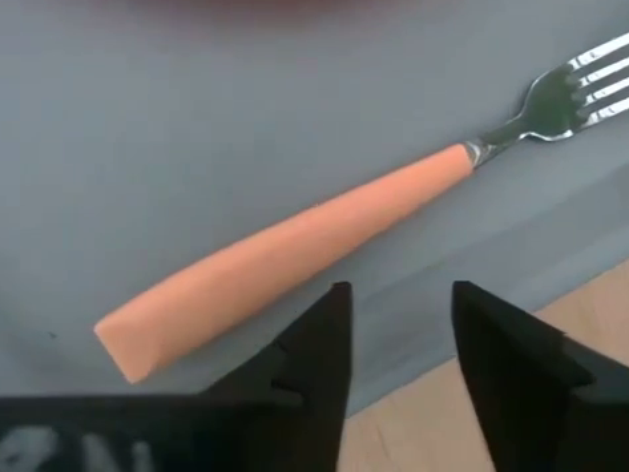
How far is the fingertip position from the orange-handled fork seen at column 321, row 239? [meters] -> 0.027 meters
